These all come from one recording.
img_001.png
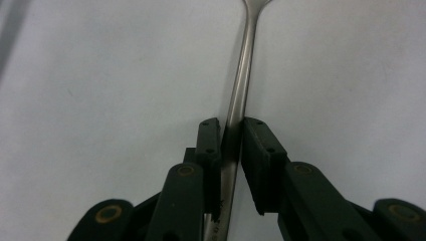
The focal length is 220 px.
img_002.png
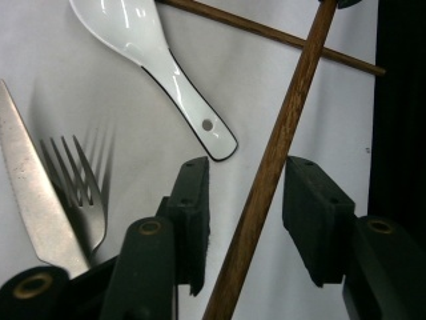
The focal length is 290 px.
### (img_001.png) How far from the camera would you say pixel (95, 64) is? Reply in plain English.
About 10.4 centimetres from the camera.

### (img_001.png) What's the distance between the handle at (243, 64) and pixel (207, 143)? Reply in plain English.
~4.6 centimetres

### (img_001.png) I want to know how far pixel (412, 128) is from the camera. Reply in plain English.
About 10.8 centimetres.

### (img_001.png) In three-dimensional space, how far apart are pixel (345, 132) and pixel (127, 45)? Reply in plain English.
About 11.5 centimetres, straight-line.

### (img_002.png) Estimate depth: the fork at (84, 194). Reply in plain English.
Maybe 16.3 centimetres.

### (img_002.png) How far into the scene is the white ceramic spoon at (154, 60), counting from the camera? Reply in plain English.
16.6 centimetres or so.

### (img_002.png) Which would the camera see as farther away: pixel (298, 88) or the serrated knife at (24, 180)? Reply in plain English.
The serrated knife at (24, 180) is further away.

